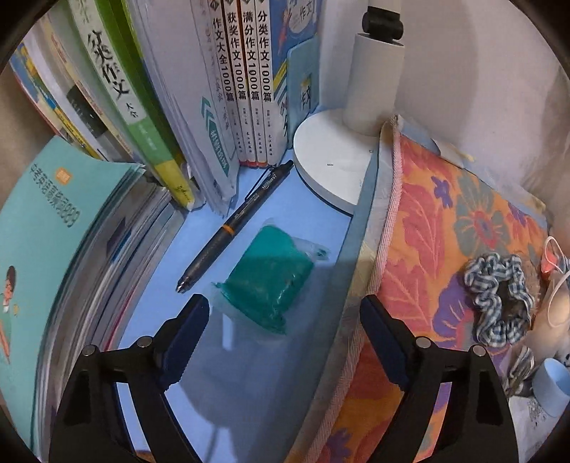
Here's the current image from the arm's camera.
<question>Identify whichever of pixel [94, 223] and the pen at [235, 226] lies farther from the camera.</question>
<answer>the pen at [235, 226]</answer>
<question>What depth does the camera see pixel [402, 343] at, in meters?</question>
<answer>0.067 meters</answer>
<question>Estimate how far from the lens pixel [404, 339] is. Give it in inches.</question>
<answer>2.7 inches</answer>
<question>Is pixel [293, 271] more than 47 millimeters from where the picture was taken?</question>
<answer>yes</answer>
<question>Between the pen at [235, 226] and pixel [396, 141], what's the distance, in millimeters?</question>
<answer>148 millimeters</answer>
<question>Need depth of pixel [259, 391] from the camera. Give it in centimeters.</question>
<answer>10.3 centimeters</answer>
